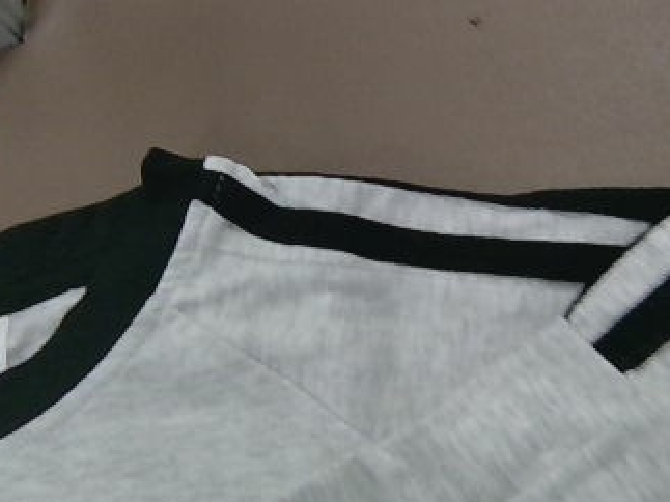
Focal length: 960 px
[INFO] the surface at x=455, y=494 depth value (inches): 9
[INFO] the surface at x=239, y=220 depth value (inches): 11
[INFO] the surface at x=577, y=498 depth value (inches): 9
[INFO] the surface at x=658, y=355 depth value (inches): 9
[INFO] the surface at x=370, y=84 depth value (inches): 12
